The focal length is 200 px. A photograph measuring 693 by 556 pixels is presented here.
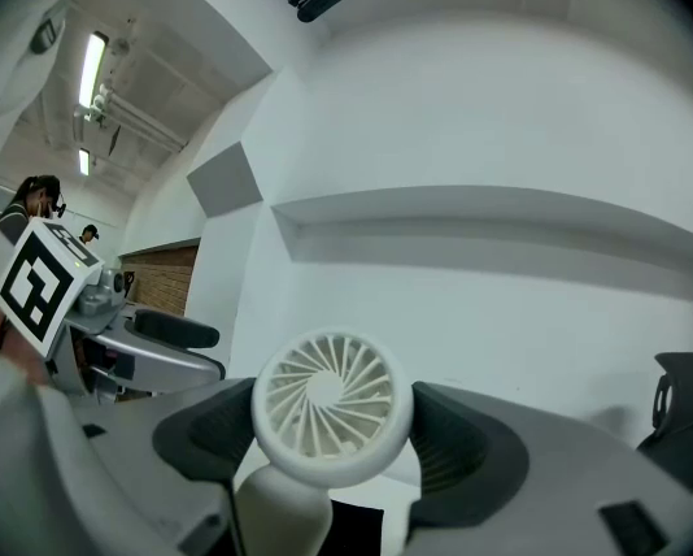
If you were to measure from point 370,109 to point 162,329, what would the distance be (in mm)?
779

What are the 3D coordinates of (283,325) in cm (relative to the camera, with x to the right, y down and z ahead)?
(-22.4, 16.8, 66.4)

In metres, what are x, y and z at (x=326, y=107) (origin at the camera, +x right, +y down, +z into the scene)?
(-0.074, -0.684, 0.642)

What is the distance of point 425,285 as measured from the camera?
0.509m

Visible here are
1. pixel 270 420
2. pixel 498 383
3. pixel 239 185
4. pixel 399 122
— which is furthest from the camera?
pixel 239 185

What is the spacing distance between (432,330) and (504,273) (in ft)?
0.786

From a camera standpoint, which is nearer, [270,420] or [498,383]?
[270,420]

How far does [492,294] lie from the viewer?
1.419 feet

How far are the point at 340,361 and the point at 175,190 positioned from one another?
85.20 inches

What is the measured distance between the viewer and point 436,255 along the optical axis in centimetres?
51.3

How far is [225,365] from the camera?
1.606 feet

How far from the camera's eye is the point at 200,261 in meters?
0.680

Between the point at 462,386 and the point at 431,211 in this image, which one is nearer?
the point at 462,386

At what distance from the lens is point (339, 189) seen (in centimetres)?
49.8

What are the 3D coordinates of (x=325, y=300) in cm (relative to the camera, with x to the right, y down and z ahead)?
(-6.9, 7.3, 62.1)

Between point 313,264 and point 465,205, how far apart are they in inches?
19.35

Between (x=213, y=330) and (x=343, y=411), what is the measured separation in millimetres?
199

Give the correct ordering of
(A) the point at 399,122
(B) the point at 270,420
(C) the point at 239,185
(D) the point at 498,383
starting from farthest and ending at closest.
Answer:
(C) the point at 239,185
(A) the point at 399,122
(D) the point at 498,383
(B) the point at 270,420

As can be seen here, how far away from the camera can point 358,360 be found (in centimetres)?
7.4

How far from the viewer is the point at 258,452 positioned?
367 millimetres

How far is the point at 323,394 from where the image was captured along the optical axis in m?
0.065

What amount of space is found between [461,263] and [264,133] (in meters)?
0.728
